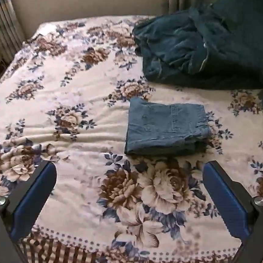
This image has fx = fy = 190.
Along its longest axis, the folded jeans near 165,128 measures 0.287 meters.
